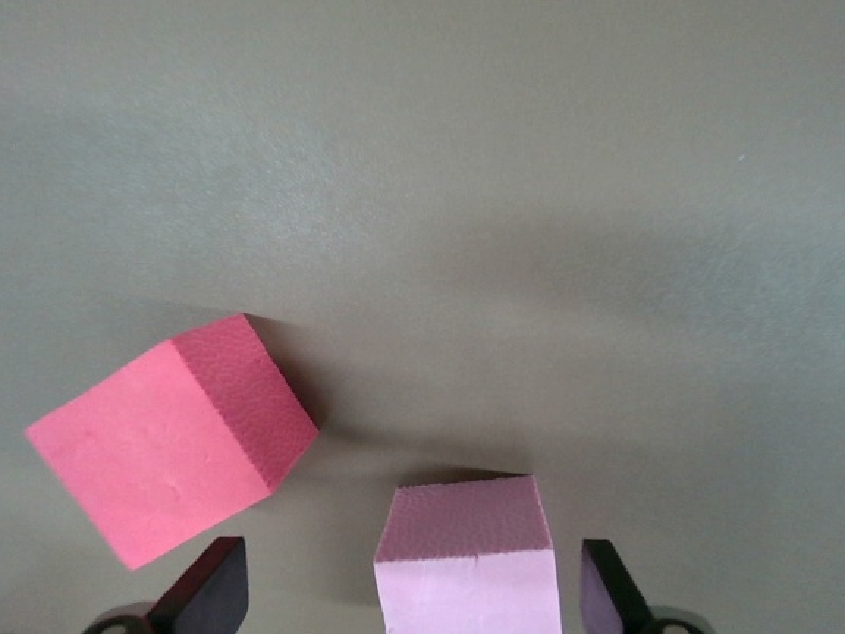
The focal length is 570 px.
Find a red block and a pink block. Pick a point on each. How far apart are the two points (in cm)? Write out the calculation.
Red block: pixel (175, 439), depth: about 18.3 cm
Pink block: pixel (467, 586), depth: about 19.0 cm
Difference across the image: about 10.7 cm
Depth difference = 19.0 - 18.3 = 0.7 cm
Total distance = sqrt(difference across the image^2 + depth difference^2) = sqrt(10.7^2 + 0.7^2) = 10.7 cm
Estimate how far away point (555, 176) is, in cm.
21.8
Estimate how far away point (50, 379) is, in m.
0.243
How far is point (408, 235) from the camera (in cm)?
22.4
